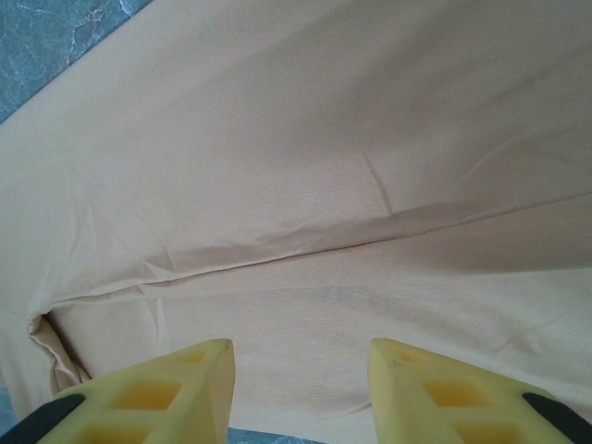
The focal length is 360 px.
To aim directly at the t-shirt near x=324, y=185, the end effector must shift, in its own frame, up.
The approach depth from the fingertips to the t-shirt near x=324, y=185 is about 64 mm.
